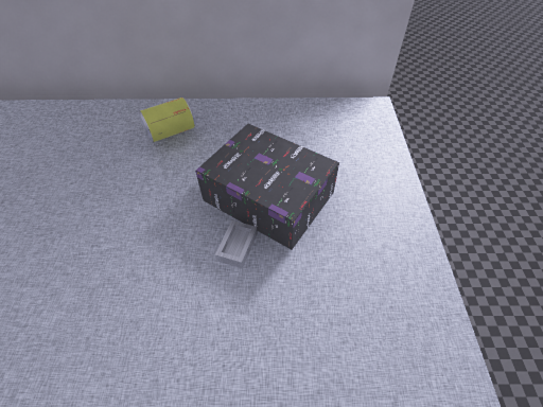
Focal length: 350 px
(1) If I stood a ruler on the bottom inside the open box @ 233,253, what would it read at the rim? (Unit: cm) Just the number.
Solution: 1.3
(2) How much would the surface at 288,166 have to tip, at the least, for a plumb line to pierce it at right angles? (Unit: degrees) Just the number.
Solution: 0
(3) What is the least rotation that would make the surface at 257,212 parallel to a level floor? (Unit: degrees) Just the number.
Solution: 90
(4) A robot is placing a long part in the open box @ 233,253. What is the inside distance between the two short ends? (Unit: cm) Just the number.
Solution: 6.1
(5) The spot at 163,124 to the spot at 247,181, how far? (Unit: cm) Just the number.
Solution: 28.8
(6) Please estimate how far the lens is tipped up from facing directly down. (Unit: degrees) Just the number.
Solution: 39
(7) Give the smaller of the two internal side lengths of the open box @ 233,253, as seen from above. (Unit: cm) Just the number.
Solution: 3.3
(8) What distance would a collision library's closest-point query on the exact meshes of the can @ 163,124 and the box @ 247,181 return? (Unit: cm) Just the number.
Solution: 15.0
